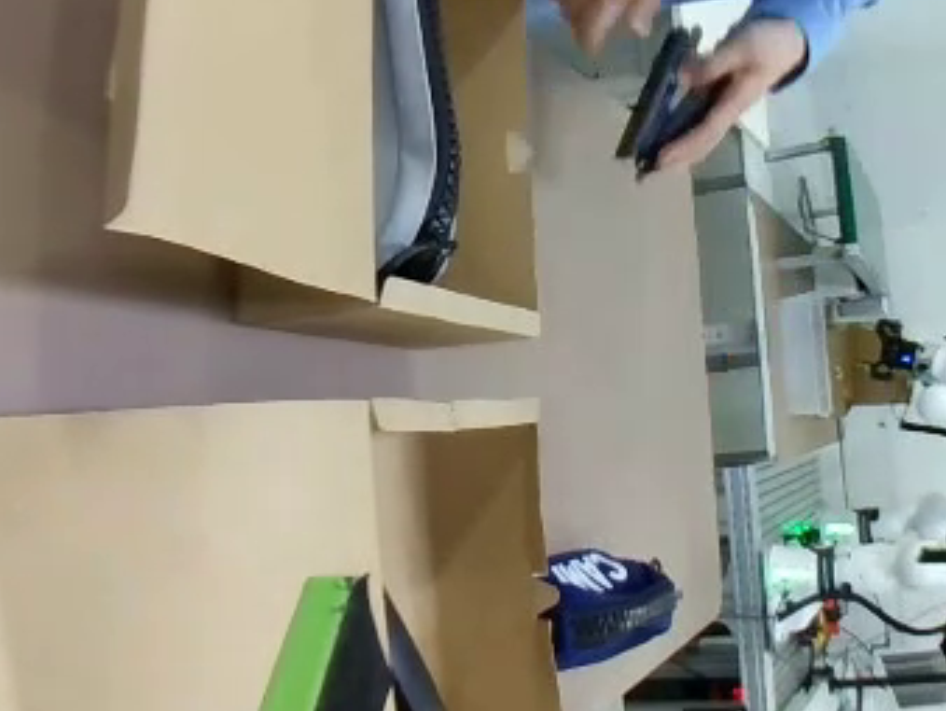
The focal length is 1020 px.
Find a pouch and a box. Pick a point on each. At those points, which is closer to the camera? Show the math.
Pouch: pixel (611, 603), depth ≈ 76.1 cm
Box: pixel (144, 592), depth ≈ 32.6 cm
Comparison: 32.6 < 76.1
Closer to the camera: box
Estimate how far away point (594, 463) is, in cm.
89.4
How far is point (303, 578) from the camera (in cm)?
38.7
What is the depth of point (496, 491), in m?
0.62
